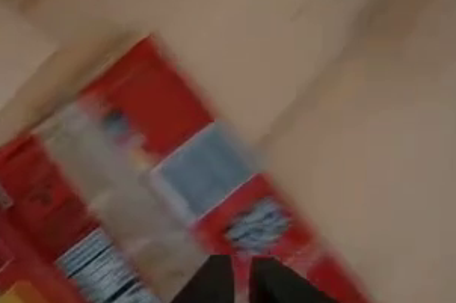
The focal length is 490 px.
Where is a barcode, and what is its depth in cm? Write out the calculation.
Pixel: (206, 171)
Edges: (171, 198), (236, 144)
Apparent size = sqrt((236 - 171)^2 + (198 - 144)^2) = 85 px
Real size: about 4.0 cm
Distance = focal length * real size / apparent size = 490 * 4.0 / 85 = 23.1 cm
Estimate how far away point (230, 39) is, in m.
0.240
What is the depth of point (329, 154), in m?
0.239
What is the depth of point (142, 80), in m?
0.229
